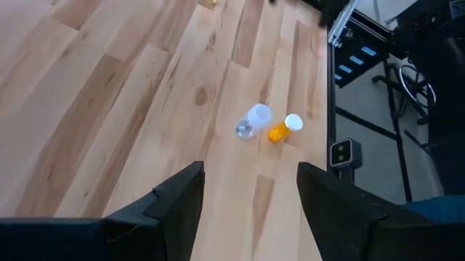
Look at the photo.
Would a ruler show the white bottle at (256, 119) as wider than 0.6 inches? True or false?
True
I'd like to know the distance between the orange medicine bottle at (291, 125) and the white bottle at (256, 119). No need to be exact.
About 2 inches, straight-line.
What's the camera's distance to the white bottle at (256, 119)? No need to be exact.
That's 13 inches.
